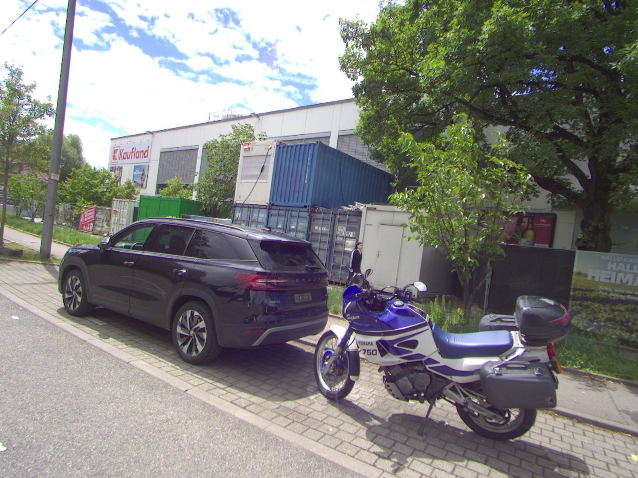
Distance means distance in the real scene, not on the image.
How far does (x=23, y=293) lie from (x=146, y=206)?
17904mm

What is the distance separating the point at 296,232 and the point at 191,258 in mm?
11277

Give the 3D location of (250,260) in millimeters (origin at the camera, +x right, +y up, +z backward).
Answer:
(-765, -233, -4337)

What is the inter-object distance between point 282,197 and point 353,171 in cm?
344

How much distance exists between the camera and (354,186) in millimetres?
17839

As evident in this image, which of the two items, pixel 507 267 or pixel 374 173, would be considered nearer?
pixel 507 267

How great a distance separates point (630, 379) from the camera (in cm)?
581

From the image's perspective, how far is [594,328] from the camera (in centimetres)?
938

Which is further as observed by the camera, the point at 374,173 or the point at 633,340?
the point at 374,173

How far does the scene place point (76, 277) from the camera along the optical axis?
19.4 ft

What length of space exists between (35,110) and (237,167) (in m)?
9.17

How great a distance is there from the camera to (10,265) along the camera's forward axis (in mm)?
10327

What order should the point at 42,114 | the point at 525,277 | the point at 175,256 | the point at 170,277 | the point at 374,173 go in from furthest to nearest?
the point at 374,173 > the point at 42,114 > the point at 525,277 > the point at 175,256 > the point at 170,277

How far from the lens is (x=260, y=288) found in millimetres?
4192

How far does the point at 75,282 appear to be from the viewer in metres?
5.96

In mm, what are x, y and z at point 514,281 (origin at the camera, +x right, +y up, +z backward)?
(5085, -1073, -10493)

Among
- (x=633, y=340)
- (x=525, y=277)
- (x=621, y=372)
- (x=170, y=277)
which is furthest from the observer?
(x=525, y=277)

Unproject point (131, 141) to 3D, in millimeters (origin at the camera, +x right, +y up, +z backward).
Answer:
(-22535, 11256, -46511)

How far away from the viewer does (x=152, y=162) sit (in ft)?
141

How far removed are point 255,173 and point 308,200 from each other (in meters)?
3.54

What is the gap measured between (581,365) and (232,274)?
18.0 feet

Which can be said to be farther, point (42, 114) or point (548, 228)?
point (548, 228)

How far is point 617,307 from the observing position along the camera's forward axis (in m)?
9.15
